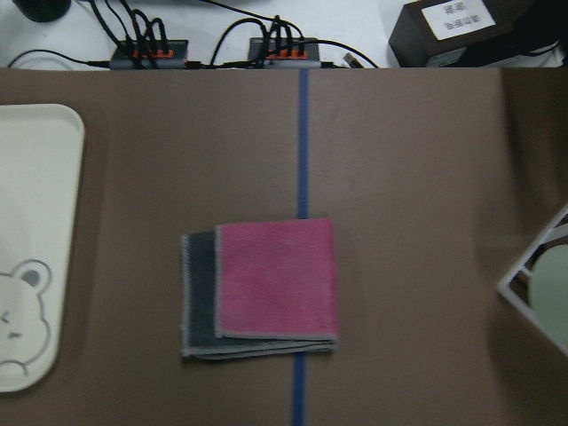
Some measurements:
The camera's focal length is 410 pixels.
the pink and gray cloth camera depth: 14.3 inches
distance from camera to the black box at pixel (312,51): 20.9 inches
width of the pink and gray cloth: 5.4 inches
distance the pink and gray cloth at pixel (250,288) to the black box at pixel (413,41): 15.2 inches
